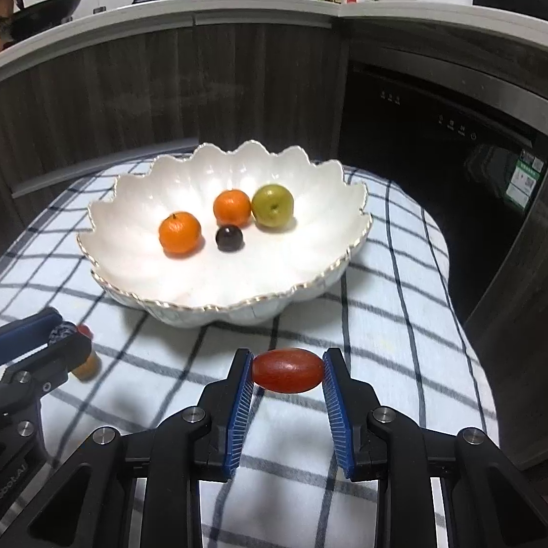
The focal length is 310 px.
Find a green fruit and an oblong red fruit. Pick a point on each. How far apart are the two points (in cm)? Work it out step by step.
Green fruit: pixel (273, 201), depth ≈ 31.3 cm
Oblong red fruit: pixel (287, 370), depth ≈ 11.1 cm
Offset in the image plane ≈ 11.5 cm
Depth offset = 31.3 − 11.1 = 20.2 cm
Distance = √(offset in the image plane² + depth offset²) = √(11.5² + 20.2²) = 23.2 cm
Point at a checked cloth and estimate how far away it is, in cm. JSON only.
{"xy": [289, 515], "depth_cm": 14.0}
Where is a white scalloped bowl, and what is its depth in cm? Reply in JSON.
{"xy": [248, 285], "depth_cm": 27.5}
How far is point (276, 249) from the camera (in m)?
0.32
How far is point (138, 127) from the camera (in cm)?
64.4
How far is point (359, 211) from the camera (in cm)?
27.5
